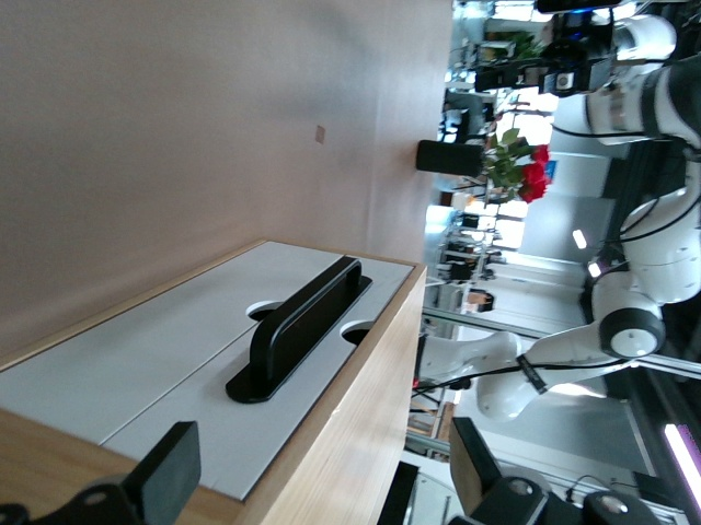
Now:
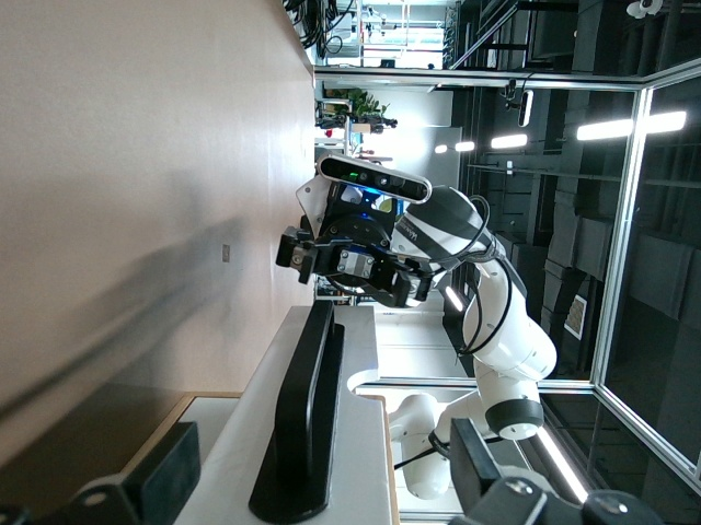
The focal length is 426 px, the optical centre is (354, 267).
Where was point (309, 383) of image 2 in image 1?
moved
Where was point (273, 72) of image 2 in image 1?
out of view
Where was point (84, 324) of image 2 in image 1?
[175, 125]
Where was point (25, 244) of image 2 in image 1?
[132, 40]
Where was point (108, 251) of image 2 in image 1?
[200, 77]
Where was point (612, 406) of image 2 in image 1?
out of view
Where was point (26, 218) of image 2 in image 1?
[134, 20]
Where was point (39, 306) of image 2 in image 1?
[140, 93]
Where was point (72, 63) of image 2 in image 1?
out of view
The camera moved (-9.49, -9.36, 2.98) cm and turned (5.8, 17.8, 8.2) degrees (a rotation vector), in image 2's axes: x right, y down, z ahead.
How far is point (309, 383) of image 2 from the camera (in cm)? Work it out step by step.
In image 1: it moved, so can't triangulate
Depth ≈ 19.1 cm
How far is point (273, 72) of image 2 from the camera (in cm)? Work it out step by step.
In image 1: out of view, so can't triangulate
Depth ≈ 84.7 cm
